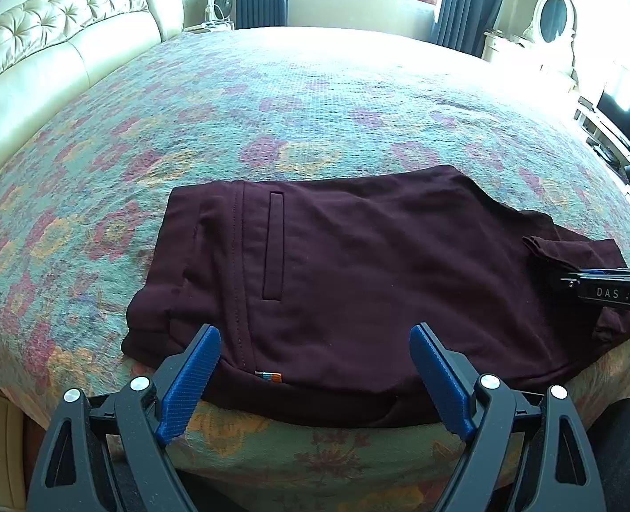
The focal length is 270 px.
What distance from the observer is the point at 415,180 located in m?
0.236

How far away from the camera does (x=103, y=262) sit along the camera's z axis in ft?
0.628

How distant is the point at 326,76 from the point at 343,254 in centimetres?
45.7

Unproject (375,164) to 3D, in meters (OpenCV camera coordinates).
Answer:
(0.065, -0.099, 0.275)

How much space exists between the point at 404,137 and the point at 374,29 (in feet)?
9.043

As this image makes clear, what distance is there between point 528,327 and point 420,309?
9.3 cm

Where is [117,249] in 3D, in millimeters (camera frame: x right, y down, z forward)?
(-184, -5, 201)

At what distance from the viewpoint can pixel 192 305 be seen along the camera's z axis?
151 mm

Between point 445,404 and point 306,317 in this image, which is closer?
point 445,404

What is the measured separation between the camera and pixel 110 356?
0.145 m

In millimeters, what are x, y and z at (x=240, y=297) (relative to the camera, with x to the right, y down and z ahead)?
(-46, 25, 160)

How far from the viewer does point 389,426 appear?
129 millimetres

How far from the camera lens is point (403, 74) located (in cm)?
52.0

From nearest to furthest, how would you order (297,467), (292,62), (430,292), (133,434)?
(133,434)
(297,467)
(430,292)
(292,62)

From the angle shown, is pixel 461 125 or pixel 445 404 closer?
pixel 445 404

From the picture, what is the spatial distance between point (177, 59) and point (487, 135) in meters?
0.946

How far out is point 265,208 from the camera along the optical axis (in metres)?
0.207

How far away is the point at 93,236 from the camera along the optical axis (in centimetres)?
20.8

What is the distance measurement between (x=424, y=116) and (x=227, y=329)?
42.2 centimetres

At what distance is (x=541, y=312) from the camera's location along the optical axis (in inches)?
6.18

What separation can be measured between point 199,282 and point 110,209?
0.178m

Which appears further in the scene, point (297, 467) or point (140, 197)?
point (140, 197)

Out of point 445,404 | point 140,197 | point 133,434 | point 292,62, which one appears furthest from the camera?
point 292,62
